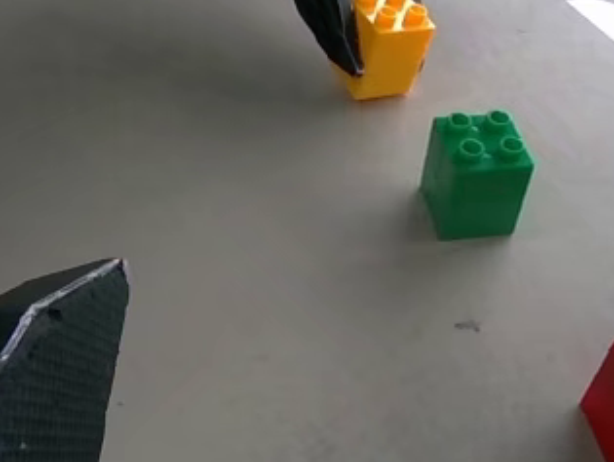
Q1. Check whether point column 41, row 332 lies at a greater depth than point column 476, row 166. Yes or no?
A1. no

Q2. What depth would a depth sensor at the camera report for point column 441, row 250?
A2. about 29.2 cm

Q3. What's the depth to point column 254, row 170?
A3. about 31.8 cm

Q4. Measure how far point column 554, row 447 and point column 114, row 307 are from each other.
A4. about 18.2 cm

Q5. How far is it from point column 435, row 299 over to point column 254, row 170?
A5. about 9.4 cm

Q6. Is distance camera to point column 554, row 447 smaller than 11 cm? Yes or no?
A6. no

